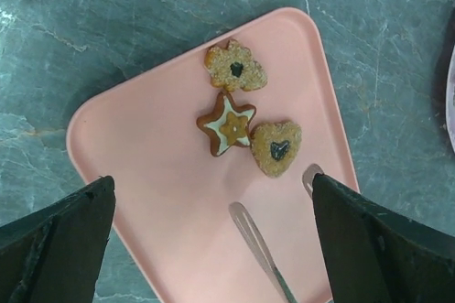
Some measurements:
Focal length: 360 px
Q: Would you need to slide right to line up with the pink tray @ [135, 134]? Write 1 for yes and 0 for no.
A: 0
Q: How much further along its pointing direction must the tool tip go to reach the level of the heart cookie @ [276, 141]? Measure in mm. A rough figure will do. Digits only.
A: 118
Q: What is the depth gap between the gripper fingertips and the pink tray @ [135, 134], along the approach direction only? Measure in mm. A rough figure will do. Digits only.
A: 96
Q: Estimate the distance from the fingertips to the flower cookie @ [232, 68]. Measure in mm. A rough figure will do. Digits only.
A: 149
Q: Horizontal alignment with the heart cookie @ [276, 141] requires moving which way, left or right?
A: right
